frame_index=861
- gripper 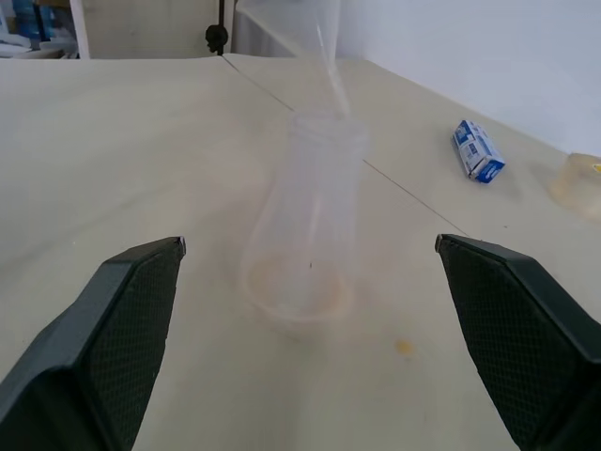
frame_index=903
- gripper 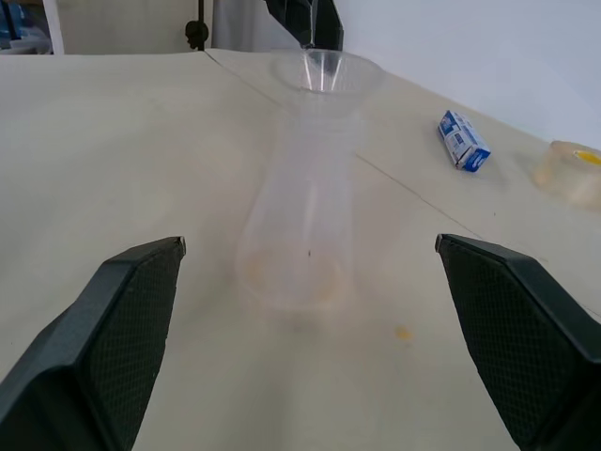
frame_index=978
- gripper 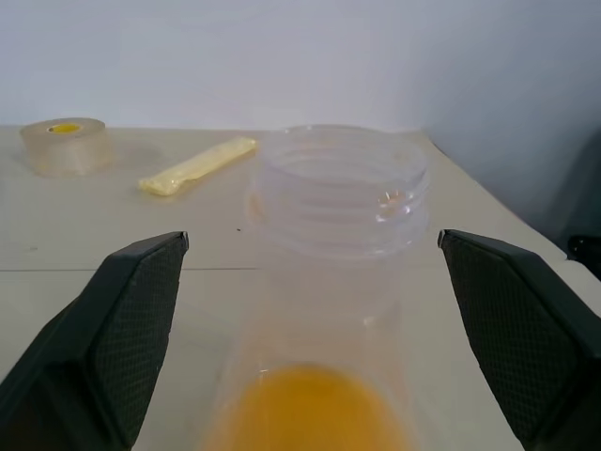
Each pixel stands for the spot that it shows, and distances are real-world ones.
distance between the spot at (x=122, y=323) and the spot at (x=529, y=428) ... 75 mm
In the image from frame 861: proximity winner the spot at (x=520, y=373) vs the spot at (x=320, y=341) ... the spot at (x=520, y=373)
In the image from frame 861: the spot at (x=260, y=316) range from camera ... 257 mm
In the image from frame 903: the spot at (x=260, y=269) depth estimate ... 283 mm
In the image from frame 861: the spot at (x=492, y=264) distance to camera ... 76 mm
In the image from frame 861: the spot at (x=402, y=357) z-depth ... 240 mm
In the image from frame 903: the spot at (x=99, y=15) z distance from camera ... 975 mm
